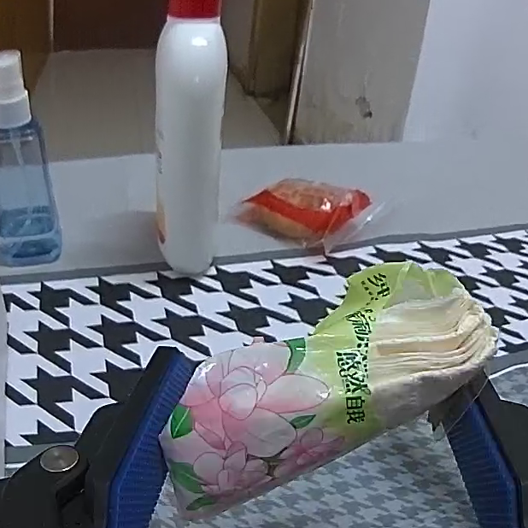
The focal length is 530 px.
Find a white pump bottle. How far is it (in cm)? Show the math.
Pixel: (189, 120)
Opposite edges: (155, 97), (225, 97)
Size in the image = 225 - 155 = 70 px
Actual size ~ 3.6 cm
Depth = focal length * actual size / size in the image = 530 * 3.6 / 70 = 27.3 cm
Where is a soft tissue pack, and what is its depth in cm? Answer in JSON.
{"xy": [300, 394], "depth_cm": 9.2}
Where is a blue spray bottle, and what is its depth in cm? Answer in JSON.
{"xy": [20, 180], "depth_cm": 27.0}
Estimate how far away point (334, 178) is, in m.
0.438
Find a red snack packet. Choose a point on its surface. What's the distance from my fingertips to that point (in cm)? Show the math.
Where the fingertips would meet: pixel (310, 355), depth ~ 13.1 cm
Red snack packet: pixel (308, 210), depth ~ 34.9 cm
Forward = object depth - fingertip depth = 34.9 - 13.1 = 21.8 cm
Right of the fingertips ~ -0.2 cm
Down from the fingertips ~ -4.0 cm
Distance = sqrt(forward**2 + right**2 + down**2) = sqrt(21.8**2 + (-0.2)**2 + (-4.0)**2) = 22.2 cm
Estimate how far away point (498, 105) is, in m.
1.493
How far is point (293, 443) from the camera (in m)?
0.092
